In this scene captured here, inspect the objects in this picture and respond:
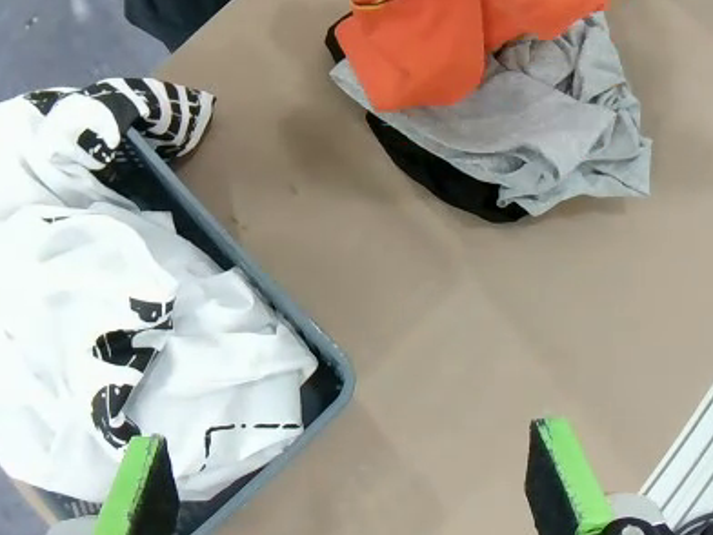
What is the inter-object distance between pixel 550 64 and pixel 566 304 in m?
0.205

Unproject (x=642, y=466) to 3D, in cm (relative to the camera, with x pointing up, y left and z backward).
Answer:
(-17.5, -24.8, -51.7)

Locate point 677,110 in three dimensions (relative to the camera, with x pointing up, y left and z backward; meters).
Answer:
(0.153, -0.321, -0.590)

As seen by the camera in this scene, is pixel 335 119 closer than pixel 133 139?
No

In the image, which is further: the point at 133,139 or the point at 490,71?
the point at 490,71

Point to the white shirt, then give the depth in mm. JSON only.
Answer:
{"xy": [42, 321], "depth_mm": 401}

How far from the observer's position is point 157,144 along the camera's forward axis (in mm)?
514

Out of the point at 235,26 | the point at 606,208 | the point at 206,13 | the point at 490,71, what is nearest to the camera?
the point at 490,71

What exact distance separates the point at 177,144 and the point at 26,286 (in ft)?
0.615

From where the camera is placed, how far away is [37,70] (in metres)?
1.598

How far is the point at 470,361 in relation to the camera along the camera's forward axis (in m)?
0.541

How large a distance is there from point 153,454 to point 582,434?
47.0cm

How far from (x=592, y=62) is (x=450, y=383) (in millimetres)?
295

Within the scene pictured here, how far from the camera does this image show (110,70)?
1.589m

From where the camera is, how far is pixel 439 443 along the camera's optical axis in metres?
0.526

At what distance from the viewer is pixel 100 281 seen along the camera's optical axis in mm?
406

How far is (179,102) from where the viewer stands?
51.8 centimetres

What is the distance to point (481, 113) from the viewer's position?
503 millimetres
